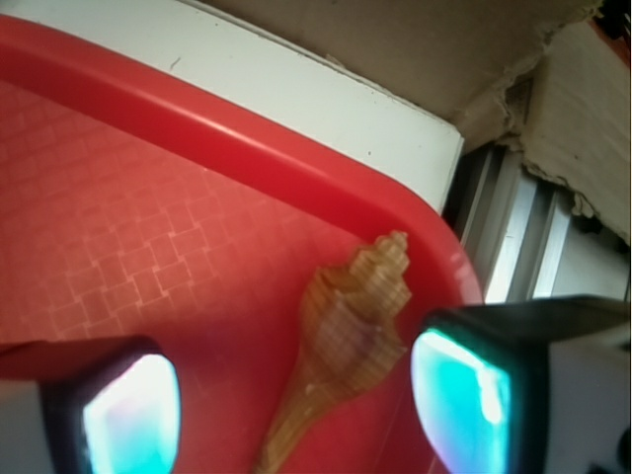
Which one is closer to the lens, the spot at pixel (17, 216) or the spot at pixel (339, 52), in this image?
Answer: Looking at the spot at pixel (17, 216) and the spot at pixel (339, 52), what sits nearer the lens is the spot at pixel (17, 216).
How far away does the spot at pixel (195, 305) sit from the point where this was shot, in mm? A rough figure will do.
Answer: From the viewpoint of this photo, the spot at pixel (195, 305) is 102 mm away.
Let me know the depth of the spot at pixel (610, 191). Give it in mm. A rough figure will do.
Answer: The distance between the lens and the spot at pixel (610, 191) is 114 mm.
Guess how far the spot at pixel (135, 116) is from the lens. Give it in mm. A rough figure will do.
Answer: The camera is separated from the spot at pixel (135, 116) by 93 mm.
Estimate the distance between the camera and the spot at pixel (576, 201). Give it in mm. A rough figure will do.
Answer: The z-distance from the camera to the spot at pixel (576, 201) is 108 mm.
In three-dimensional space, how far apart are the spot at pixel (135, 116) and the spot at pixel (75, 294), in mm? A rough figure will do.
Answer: The direct distance between the spot at pixel (135, 116) and the spot at pixel (75, 294) works out to 57 mm.
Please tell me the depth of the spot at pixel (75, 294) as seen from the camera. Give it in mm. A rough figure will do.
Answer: The distance from the camera to the spot at pixel (75, 294) is 95 mm.
